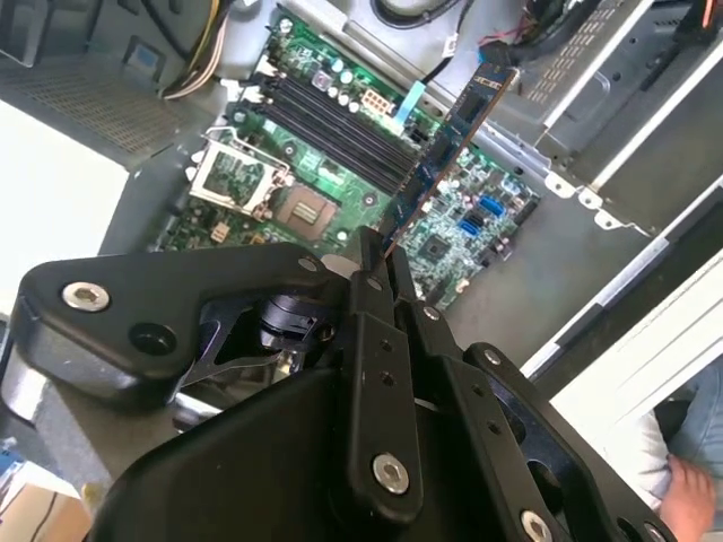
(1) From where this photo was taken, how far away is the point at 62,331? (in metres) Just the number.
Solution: 0.064
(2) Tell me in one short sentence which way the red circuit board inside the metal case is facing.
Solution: The circuit board in the case is green, not red, and its component side faces the camera.
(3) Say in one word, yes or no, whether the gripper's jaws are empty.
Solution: No
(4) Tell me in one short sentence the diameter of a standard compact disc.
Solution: A standard compact disc is 120 mm in diameter.
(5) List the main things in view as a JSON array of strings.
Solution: ["robot gripper", "memory module", "motherboard", "metal computer case", "cables", "person's hand"]
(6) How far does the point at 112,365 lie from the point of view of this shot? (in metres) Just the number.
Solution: 0.064
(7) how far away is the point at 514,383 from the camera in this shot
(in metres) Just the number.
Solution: 0.107
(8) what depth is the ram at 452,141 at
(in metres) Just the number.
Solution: 0.145
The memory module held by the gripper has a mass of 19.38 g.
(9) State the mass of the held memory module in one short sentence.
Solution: The held memory module has a mass of 19.38 g.
